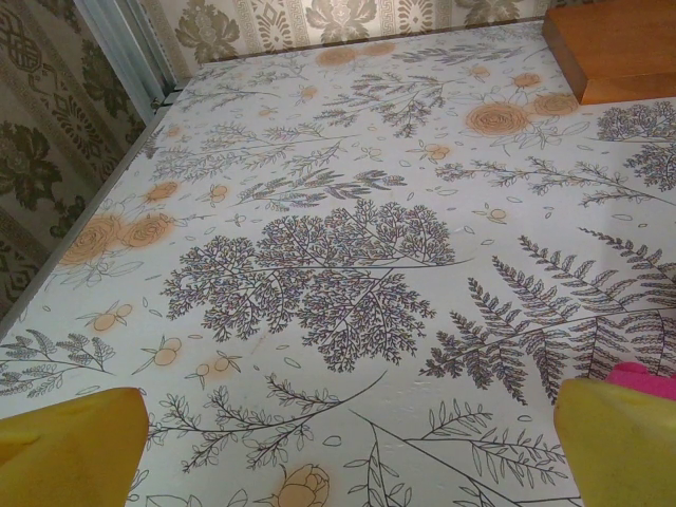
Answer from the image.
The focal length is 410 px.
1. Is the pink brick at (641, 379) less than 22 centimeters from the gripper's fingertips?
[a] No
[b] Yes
b
